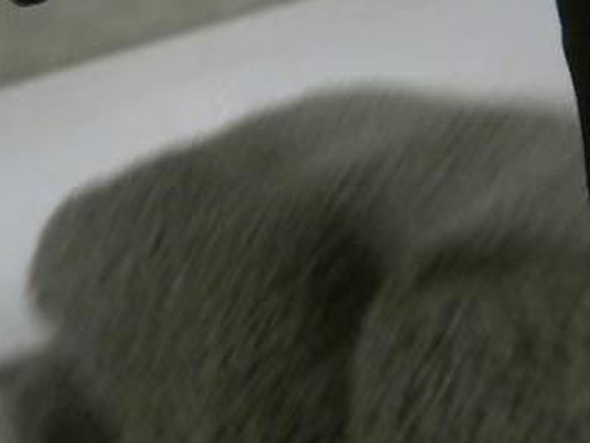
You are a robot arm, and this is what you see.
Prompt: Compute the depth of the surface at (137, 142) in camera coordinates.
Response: about 425 millimeters

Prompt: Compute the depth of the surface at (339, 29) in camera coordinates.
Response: about 577 millimeters

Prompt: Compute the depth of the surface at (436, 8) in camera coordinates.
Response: about 599 millimeters

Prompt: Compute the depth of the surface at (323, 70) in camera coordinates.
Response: about 477 millimeters

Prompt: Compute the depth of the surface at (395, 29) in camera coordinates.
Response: about 547 millimeters

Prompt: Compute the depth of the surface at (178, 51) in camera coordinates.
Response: about 611 millimeters

